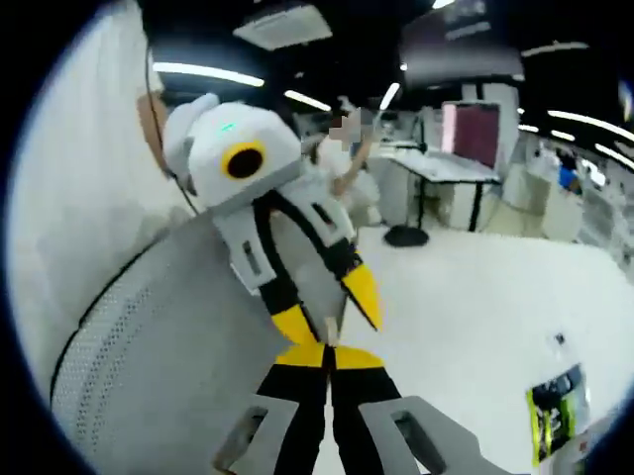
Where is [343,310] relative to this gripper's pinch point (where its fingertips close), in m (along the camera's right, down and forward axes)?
(0.009, 0.043, 0.190)

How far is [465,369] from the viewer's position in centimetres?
18.1

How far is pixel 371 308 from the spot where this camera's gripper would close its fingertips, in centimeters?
2.3

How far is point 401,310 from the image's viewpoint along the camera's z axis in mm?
281

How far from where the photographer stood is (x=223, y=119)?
91 mm

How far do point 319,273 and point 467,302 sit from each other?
0.24 metres

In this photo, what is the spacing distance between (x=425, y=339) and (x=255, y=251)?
22.8cm

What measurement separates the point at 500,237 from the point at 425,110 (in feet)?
12.35

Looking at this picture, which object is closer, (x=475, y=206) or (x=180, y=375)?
(x=180, y=375)

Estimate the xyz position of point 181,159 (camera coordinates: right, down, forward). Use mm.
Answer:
(-92, -54, 97)

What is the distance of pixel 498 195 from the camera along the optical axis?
2.63 metres

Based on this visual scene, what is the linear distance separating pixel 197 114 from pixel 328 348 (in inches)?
6.45

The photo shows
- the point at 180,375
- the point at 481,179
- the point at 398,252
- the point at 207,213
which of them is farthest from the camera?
the point at 481,179

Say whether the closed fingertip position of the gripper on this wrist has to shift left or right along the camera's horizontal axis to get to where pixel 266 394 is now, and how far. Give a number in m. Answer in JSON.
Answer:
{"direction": "left", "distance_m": 0.033}

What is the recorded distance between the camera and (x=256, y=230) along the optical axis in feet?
0.46

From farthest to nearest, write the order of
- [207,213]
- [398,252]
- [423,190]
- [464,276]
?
[423,190]
[398,252]
[464,276]
[207,213]

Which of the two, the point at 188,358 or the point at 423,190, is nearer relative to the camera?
the point at 188,358

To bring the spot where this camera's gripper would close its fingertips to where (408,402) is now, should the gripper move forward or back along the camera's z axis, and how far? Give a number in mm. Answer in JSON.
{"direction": "back", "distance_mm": 76}

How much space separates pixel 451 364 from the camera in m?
0.19

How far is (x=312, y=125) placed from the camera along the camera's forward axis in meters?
4.20

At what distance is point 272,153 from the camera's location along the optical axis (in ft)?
0.37

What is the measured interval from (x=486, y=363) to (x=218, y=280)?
0.33 metres

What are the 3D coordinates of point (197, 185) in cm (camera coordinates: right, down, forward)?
(-7.7, -3.6, 10.1)

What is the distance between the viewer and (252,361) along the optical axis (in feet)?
0.57

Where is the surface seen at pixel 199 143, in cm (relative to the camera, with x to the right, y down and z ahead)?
(-7.0, -5.5, 8.6)

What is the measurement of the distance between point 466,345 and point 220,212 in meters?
0.31
